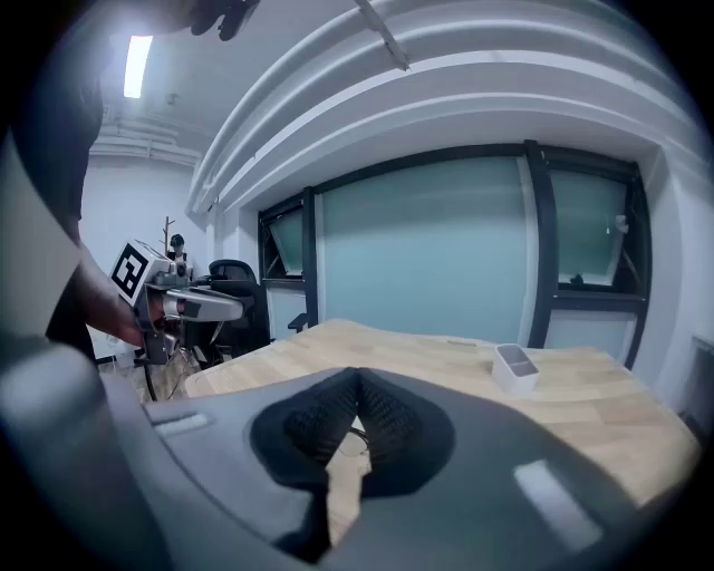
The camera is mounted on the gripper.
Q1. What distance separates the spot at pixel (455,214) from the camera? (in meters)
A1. about 0.953 meters

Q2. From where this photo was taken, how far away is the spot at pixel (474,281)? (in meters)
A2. about 0.935 meters

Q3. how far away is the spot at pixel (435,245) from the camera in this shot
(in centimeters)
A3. about 104.0 centimeters

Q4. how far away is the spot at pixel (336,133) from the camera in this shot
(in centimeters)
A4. about 94.7 centimeters

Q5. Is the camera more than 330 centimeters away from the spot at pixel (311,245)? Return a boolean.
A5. false

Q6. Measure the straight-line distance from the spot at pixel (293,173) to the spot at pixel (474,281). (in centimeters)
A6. about 158.7 centimeters

